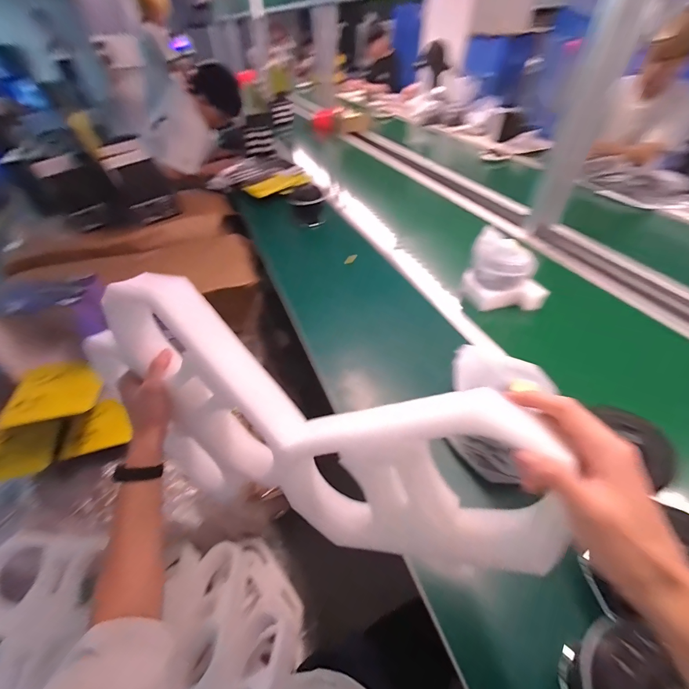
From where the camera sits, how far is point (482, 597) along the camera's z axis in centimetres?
42.6

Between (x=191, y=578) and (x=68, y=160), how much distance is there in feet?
4.37

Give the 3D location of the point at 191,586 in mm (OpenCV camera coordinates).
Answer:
(-363, 573, 767)

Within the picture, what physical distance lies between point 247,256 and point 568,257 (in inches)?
40.44

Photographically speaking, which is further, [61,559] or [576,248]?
[576,248]

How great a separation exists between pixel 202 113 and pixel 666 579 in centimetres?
183.7

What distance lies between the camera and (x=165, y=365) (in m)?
0.43

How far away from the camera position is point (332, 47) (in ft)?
6.67

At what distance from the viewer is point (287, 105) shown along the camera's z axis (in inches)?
81.73

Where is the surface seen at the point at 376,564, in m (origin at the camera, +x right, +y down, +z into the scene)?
(0.093, 0.644, 0.951)

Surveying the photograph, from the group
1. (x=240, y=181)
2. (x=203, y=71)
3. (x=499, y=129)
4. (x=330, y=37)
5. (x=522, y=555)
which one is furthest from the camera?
(x=330, y=37)

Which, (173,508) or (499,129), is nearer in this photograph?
(173,508)

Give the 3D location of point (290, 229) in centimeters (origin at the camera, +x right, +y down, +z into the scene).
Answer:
(-20.3, -43.4, 122.8)

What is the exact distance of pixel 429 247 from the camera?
6.382 feet

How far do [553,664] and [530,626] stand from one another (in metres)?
0.04

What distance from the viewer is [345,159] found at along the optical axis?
1.82 m

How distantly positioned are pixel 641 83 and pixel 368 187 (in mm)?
1228

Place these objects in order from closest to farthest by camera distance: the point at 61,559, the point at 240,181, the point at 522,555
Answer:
the point at 522,555, the point at 61,559, the point at 240,181

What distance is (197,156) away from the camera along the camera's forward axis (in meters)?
1.47

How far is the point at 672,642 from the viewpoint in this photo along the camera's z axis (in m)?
0.20

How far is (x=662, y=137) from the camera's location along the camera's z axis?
4.880 ft

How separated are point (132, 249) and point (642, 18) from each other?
1.40 meters

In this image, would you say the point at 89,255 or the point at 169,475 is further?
the point at 89,255
